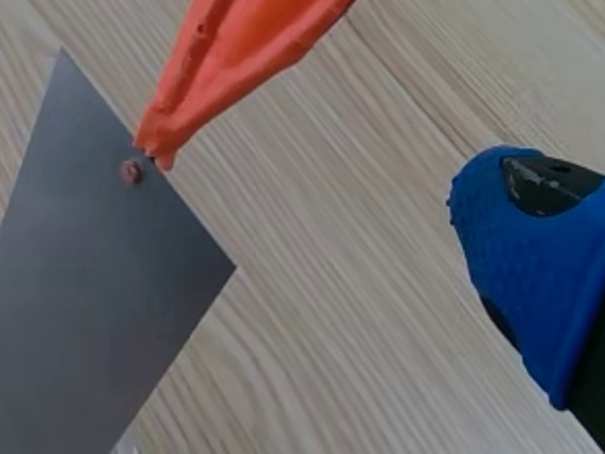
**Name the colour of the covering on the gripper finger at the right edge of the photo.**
The covering on the right finger is blue.

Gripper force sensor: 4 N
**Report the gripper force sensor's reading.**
4 N

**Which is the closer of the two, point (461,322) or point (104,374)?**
point (104,374)

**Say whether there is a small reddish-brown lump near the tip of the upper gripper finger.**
Yes, there is.

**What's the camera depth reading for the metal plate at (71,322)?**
13.7 centimeters

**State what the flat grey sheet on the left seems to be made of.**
The flat grey sheet seems to be made of metal.

